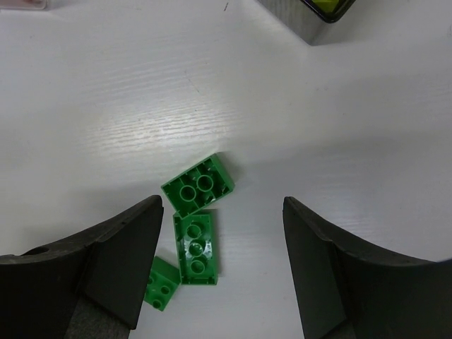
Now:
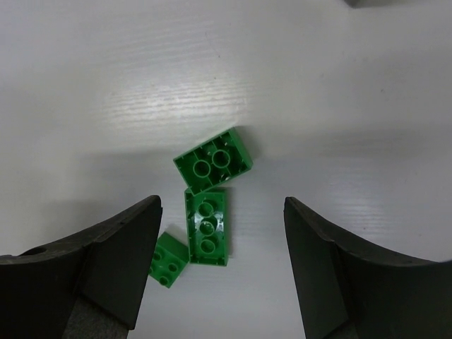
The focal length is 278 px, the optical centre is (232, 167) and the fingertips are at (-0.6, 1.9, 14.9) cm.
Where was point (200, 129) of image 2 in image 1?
[185, 157]
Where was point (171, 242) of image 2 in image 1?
[163, 265]
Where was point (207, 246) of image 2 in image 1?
[197, 266]
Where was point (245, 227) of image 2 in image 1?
[232, 245]
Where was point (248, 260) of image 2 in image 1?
[237, 277]
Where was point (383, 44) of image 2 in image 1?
[339, 75]
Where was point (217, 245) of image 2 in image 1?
[206, 265]
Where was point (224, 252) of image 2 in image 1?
[213, 271]
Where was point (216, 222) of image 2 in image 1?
[205, 243]
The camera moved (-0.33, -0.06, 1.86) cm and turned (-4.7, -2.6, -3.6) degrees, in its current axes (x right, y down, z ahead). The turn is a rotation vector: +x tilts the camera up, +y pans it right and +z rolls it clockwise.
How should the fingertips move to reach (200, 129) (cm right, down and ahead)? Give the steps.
In image 1: (185, 157)
Lens distortion: small
With the camera's turn undone = (185, 157) rotated by (4.7, 2.6, 3.6) degrees = (199, 132)
Parallax in y = 132 - 129 = 3 px, too small to triangulate
Estimated depth: about 21.3 cm
Right of the camera = (x - centre x) * depth / focal length = (200 - 232) * 21.3 / 278 = -2.5 cm
Down from the camera = (y - centre y) * depth / focal length = (129 - 167) * 21.3 / 278 = -2.9 cm
From the fingertips = (right, down, depth) - fingertips = (-2.5, -2.9, 21.3) - (-0.6, 1.9, 14.9) = (-1.9, -4.8, 6.4) cm
Would the fingertips close on that exact spot? no
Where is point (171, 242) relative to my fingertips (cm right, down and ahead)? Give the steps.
In image 1: (163, 265)
Lens distortion: small
With the camera's turn undone = (163, 265) rotated by (4.7, 2.6, 3.6) degrees = (173, 235)
Parallax in y = 235 - 242 = -7 px, too small to triangulate
Estimated depth: about 23.3 cm
Right of the camera = (x - centre x) * depth / focal length = (171 - 232) * 23.3 / 278 = -5.1 cm
Down from the camera = (y - centre y) * depth / focal length = (242 - 167) * 23.3 / 278 = 6.3 cm
From the fingertips = (right, down, depth) - fingertips = (-5.1, 6.3, 23.3) - (-0.6, 1.9, 14.9) = (-4.5, 4.4, 8.4) cm
Would the fingertips close on that exact spot? no
